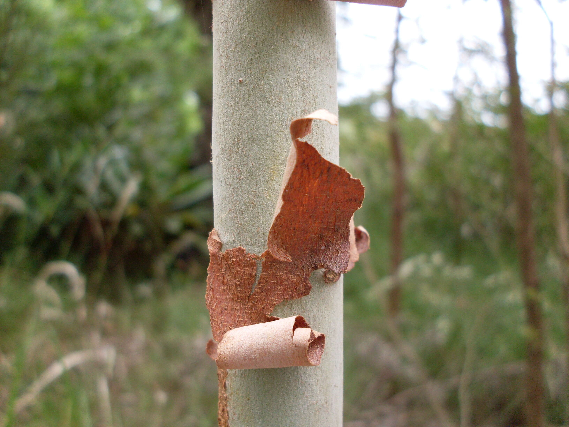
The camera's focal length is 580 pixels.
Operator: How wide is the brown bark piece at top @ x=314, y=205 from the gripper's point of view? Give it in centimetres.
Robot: I'd estimate 5 centimetres.
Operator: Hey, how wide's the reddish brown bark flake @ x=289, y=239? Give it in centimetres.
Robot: I'd put it at 8 centimetres.
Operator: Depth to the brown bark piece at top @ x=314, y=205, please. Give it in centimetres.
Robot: It's about 35 centimetres away.
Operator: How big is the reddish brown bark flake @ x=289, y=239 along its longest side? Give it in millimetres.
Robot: Around 164 millimetres long.
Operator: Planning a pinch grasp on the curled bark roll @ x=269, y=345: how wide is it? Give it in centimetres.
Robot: Around 3 centimetres across.
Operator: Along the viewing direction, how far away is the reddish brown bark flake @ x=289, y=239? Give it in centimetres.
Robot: I'd estimate 36 centimetres.
